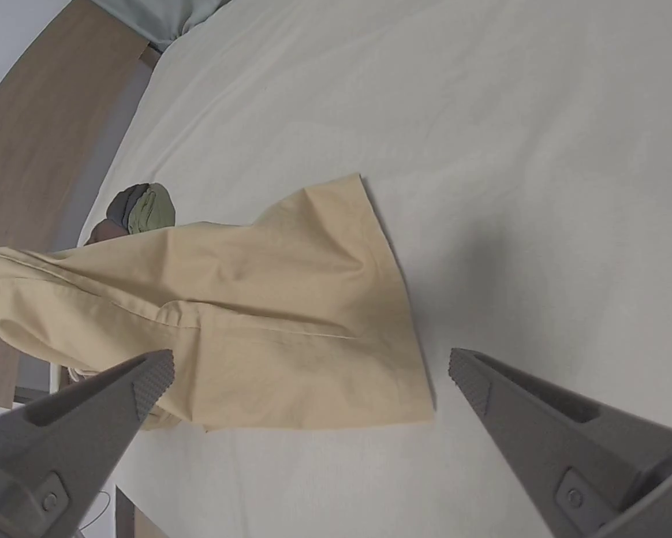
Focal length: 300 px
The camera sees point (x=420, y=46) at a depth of 0.316 meters.
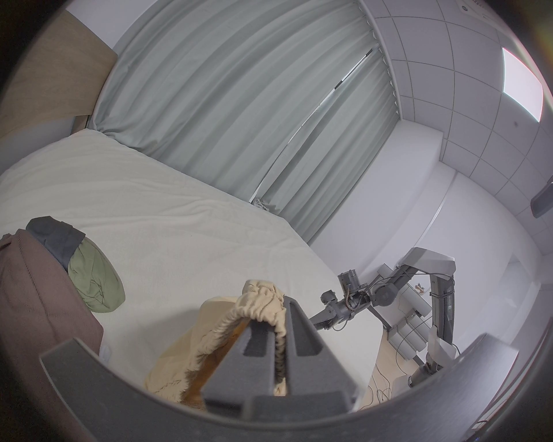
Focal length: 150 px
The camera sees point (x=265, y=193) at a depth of 1.496 meters.
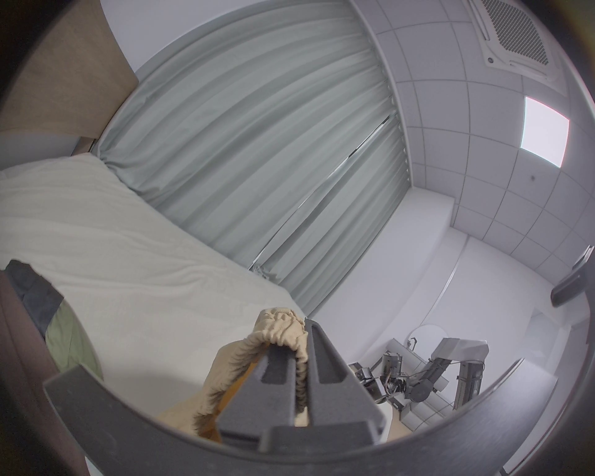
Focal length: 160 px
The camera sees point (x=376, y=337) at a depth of 1.983 meters.
